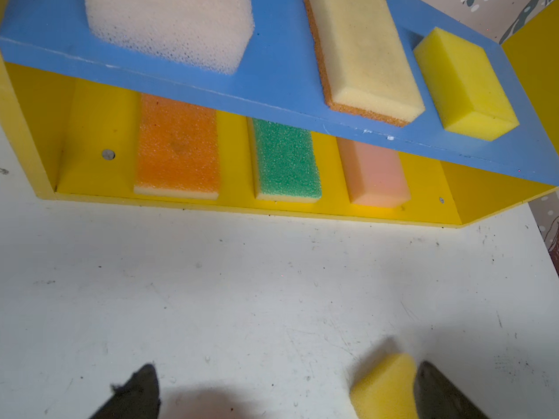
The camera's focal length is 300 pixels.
Comparing the green sponge located at 282,144 with the blue board located at 273,89, the object farther away from the gripper's fingertips is the green sponge.
the blue board located at 273,89 is the destination; in depth from the camera, the orange sponge located at 176,147 goes closer
The correct sideways move for the gripper to avoid the pale yellow sponge located at 465,87 is to the left.
The sideways direction that takes the gripper away from the orange sponge located at 176,147 is right.
